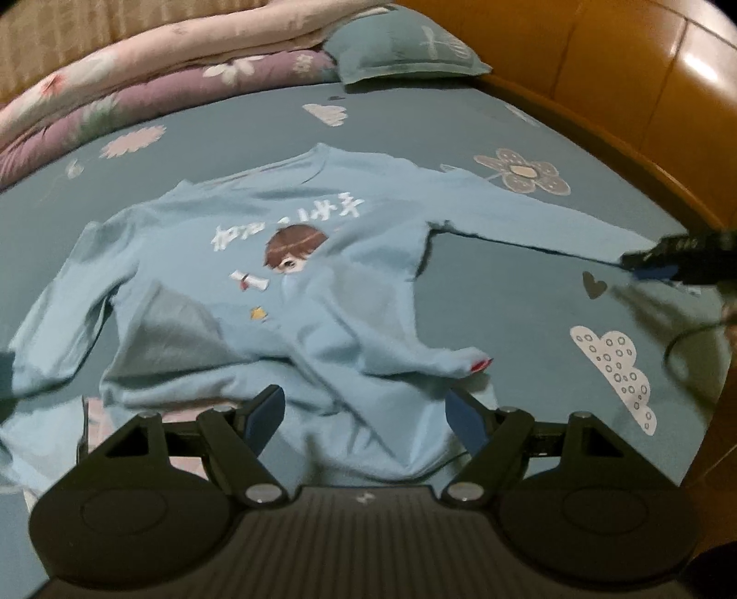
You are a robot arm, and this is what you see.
The teal bed sheet at pixel <507, 295> appears at a camera distance of 12 inches.
The distance separating the light blue sweatshirt at pixel <323, 286> and the teal pillow at pixel <406, 46> is roughly 30 inches.
From the lens, the light blue sweatshirt at pixel <323, 286> is about 10 inches away.
The distance between the lens and the teal pillow at pixel <406, 46> is 26 inches.
In camera coordinates, the spot at pixel <462, 427> has a depth of 5 inches.
Along the camera's viewing axis, the spot at pixel <184, 365> is 8 inches out.
Looking through the camera, the spot at pixel <363, 39> is about 25 inches away.
In this image, the depth of the spot at pixel <427, 320> is roughly 11 inches.
